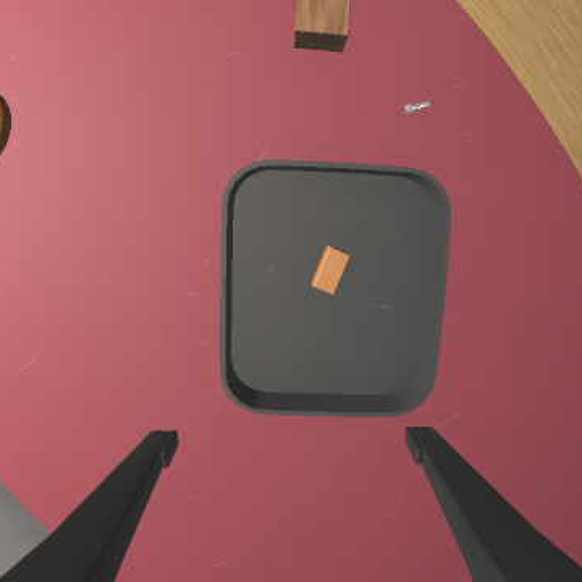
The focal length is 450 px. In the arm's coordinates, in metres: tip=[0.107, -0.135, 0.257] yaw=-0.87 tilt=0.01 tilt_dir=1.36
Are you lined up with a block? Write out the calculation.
Block: at (330, 269)
Where the gripper would land: (290, 284)
Error right in the picture ≈ 0.035 m
Error up in the picture ≈ 0.018 m
Picture right, in the arm's axes = (cos(yaw), sin(yaw)) = (cos(-0.87), sin(-0.87)) = (0.645, -0.764)
Picture up, in the arm's axes = (-sin(yaw), cos(yaw)) = (0.764, 0.645)
Move = error right * picture right + error up * picture up = 0.035 * (0.645, -0.764) + 0.018 * (0.764, 0.645) = (0.036, -0.015) m
New position = tip + move = (0.107, -0.135) + (0.036, -0.015) = (0.143, -0.150) m
Distance to move = sqrt(0.036^2 + (-0.015)^2) = 0.039 m
Lined up (within 0.02 m)? 0.039 >= 0.02, so no
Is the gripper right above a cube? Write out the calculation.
Cube: at (322, 25)
Where the gripper would land: (290, 284)
Error right in the picture ≈ 0.032 m
Error up in the picture ≈ 0.231 m
Picture right, in the arm's axes = (cos(yaw), sin(yaw)) = (cos(-0.87), sin(-0.87)) = (0.645, -0.764)
Picture up, in the arm's axes = (-sin(yaw), cos(yaw)) = (0.764, 0.645)
Move = error right * picture right + error up * picture up = 0.032 * (0.645, -0.764) + 0.231 * (0.764, 0.645) = (0.197, 0.125) m
New position = tip + move = (0.107, -0.135) + (0.197, 0.125) = (0.304, -0.010) m
Distance to move = sqrt(0.197^2 + 0.125^2) = 0.233 m
Lined up (within 0.02 m)? 0.233 >= 0.02, so no
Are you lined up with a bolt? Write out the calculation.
Bolt: at (413, 109)
Where the gripper would land: (290, 284)
Error right in the picture ≈ 0.117 m
Error up in the picture ≈ 0.164 m
Picture right, in the arm's axes = (cos(yaw), sin(yaw)) = (cos(-0.87), sin(-0.87)) = (0.645, -0.764)
Picture up, in the arm's axes = (-sin(yaw), cos(yaw)) = (0.764, 0.645)
Move = error right * picture right + error up * picture up = 0.117 * (0.645, -0.764) + 0.164 * (0.764, 0.645) = (0.201, 0.016) m
New position = tip + move = (0.107, -0.135) + (0.201, 0.016) = (0.308, -0.119) m
Distance to move = sqrt(0.201^2 + 0.016^2) = 0.202 m
Lined up (within 0.02 m)? 0.202 >= 0.02, so no
